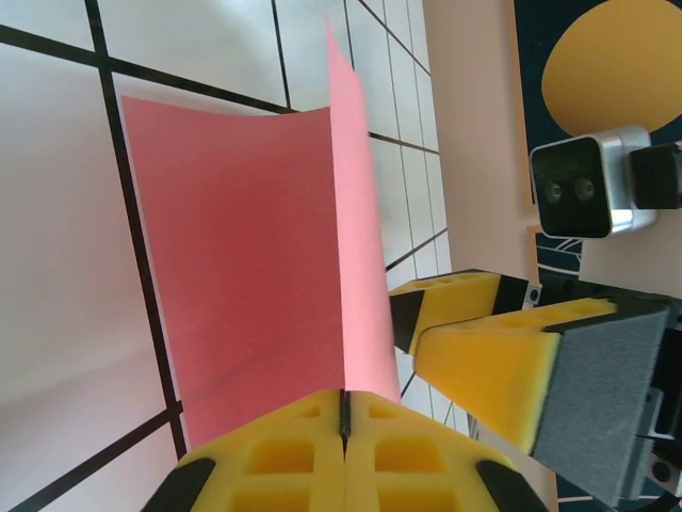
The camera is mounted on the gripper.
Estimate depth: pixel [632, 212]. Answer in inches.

about 6.2 in

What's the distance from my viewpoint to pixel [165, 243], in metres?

about 0.127 m

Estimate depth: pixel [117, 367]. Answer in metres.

about 0.109 m

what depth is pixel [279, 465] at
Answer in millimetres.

about 73 mm

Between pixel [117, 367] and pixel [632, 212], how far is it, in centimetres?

about 18.0 cm

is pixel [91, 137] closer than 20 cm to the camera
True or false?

true

